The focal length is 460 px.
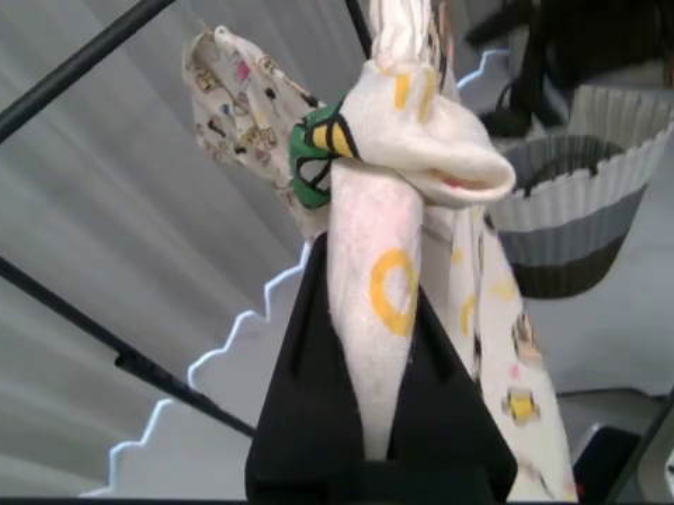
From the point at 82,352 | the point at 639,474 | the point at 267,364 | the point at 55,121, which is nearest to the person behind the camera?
the point at 639,474

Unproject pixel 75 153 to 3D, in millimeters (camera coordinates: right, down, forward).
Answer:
(-637, -241, 1067)

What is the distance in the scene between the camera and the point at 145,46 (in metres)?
1.081

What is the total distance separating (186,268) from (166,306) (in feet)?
0.445

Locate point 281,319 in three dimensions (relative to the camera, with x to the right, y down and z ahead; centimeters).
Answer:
(-19.4, 23.3, 157.2)

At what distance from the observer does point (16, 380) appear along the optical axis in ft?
3.726

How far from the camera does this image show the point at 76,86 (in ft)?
3.345

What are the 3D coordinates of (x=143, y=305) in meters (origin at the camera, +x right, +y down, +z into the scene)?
(-0.585, 0.160, 1.344)

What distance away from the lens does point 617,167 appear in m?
0.939

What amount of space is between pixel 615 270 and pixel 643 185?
0.300 m

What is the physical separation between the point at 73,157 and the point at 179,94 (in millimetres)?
315

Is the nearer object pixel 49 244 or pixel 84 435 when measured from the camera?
pixel 49 244

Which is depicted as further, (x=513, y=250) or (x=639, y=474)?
(x=513, y=250)

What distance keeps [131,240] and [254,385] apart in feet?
1.942

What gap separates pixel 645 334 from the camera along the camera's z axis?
3.677ft

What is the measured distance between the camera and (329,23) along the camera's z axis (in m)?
1.440

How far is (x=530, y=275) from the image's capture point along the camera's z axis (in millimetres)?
1190

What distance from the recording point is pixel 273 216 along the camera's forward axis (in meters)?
1.555

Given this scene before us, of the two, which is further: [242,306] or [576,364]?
[242,306]

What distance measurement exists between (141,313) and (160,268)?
0.498 feet

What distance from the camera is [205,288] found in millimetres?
1479

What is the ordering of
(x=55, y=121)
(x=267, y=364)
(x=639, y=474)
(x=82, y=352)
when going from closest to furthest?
1. (x=639, y=474)
2. (x=55, y=121)
3. (x=82, y=352)
4. (x=267, y=364)

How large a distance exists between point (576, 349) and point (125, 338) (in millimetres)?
1249
